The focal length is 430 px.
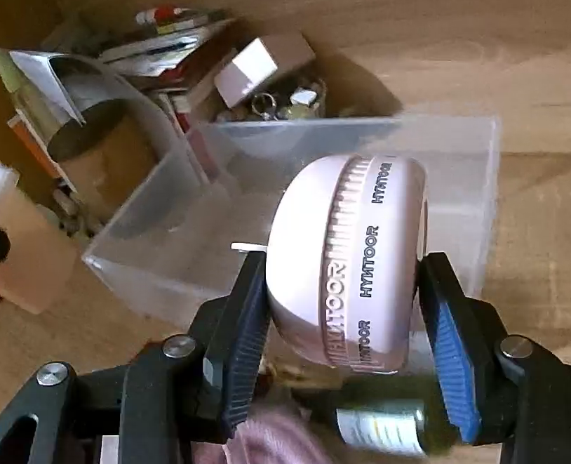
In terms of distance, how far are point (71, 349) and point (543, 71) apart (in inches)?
19.10

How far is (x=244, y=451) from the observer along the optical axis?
0.196 meters

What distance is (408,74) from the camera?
0.376 m

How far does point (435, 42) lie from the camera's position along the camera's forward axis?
34.1 centimetres

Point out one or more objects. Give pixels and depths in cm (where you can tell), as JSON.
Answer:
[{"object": "clear bin", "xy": [350, 147]}, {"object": "pink HYNTOOR disc", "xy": [350, 260], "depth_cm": 9.8}]

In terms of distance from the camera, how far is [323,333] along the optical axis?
0.333ft

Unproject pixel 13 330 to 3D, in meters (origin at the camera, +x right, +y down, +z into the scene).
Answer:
(-0.288, 0.115, 0.386)

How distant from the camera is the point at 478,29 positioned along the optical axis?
0.314 m

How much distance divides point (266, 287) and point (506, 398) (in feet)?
0.208

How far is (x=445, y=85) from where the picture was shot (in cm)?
36.7

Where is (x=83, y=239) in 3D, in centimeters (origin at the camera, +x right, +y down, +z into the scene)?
(-22.8, 1.5, 45.3)

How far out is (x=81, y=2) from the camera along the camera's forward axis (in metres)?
0.465

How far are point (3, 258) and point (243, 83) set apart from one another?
0.263 meters

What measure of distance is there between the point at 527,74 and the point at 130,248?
0.365 meters

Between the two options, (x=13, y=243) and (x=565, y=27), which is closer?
(x=13, y=243)

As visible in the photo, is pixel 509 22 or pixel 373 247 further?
pixel 509 22

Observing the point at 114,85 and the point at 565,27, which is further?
the point at 114,85

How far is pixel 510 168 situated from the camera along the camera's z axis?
1.007 feet
